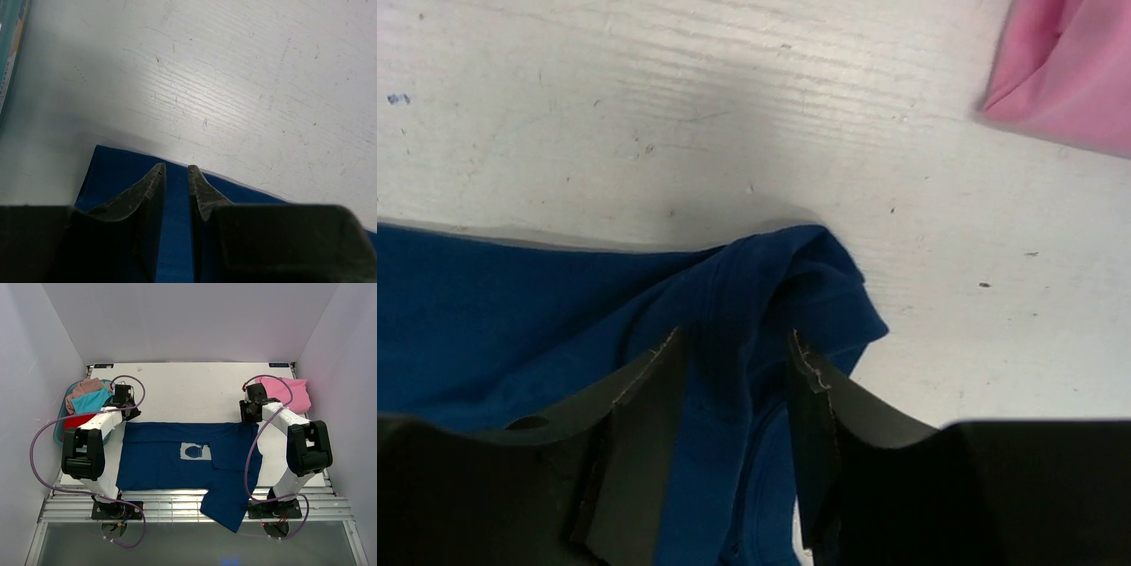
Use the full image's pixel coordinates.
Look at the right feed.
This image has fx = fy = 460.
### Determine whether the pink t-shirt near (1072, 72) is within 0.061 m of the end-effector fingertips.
No

